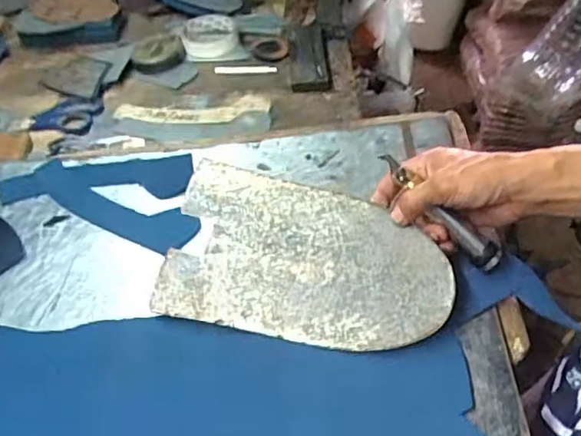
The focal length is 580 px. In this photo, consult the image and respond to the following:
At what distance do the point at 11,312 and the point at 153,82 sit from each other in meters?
0.396

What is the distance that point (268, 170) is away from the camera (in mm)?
660

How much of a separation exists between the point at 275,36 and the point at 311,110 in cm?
20.6

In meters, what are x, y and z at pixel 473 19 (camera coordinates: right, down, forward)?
(0.701, -0.762, 2.169)

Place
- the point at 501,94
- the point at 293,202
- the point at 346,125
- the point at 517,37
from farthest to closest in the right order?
the point at 517,37 → the point at 501,94 → the point at 346,125 → the point at 293,202

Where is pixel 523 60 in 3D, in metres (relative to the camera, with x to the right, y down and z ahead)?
(0.704, -0.476, 1.697)

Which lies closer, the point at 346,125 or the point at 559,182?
the point at 559,182

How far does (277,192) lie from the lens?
548mm

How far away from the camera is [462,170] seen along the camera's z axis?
0.463 meters

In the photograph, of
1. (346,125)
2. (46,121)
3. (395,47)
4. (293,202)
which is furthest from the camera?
(395,47)

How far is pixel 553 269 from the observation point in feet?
5.302

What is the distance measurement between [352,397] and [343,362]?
1.15 inches

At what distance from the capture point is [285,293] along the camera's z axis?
0.517 meters

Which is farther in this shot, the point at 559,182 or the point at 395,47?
the point at 395,47

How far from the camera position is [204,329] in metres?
0.519

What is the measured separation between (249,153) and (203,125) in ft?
0.382

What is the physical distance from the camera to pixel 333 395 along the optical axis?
480 millimetres

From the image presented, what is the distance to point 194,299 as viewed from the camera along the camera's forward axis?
1.741 ft

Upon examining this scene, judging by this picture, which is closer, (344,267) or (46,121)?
(344,267)

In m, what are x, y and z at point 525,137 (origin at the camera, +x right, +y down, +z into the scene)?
(0.745, -0.255, 1.784)

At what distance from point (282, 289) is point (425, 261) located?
13.0cm

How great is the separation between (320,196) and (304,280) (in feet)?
0.266

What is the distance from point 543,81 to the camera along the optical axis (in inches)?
67.64
